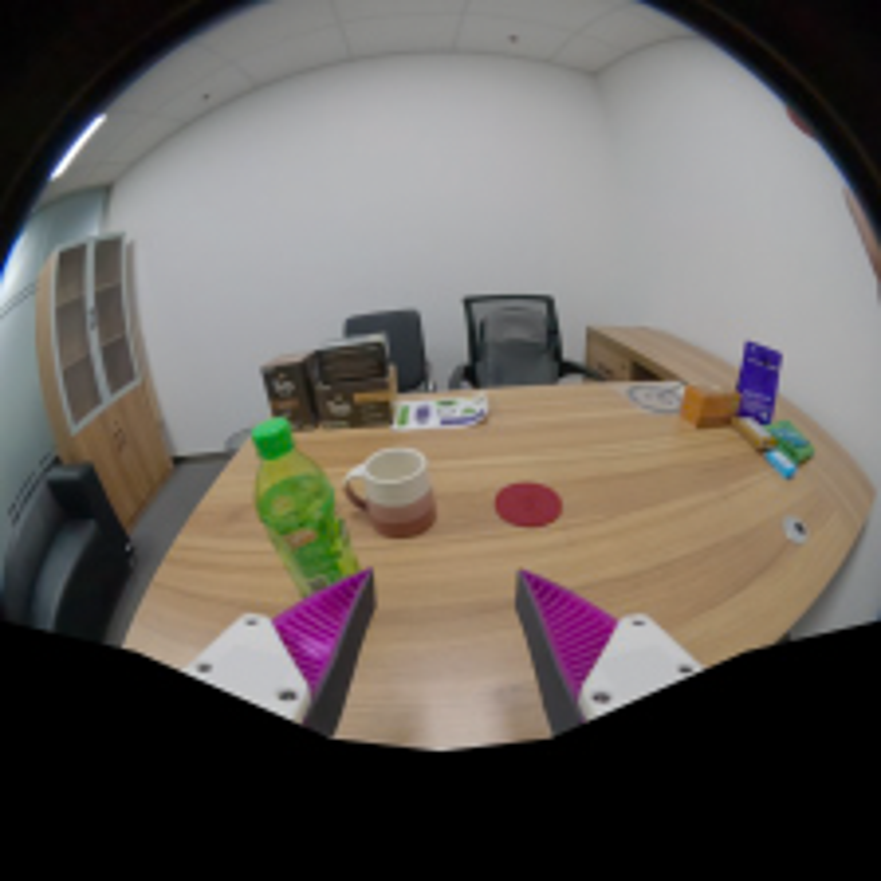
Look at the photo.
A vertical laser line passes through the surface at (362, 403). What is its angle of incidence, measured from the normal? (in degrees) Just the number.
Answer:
90
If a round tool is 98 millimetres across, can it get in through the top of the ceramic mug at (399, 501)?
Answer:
no
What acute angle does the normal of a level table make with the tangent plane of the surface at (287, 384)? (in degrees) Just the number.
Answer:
1
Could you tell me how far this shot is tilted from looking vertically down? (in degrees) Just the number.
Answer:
61
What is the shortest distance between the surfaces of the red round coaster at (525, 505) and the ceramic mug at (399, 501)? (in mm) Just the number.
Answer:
79
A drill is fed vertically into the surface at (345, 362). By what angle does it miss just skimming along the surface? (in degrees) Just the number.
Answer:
1
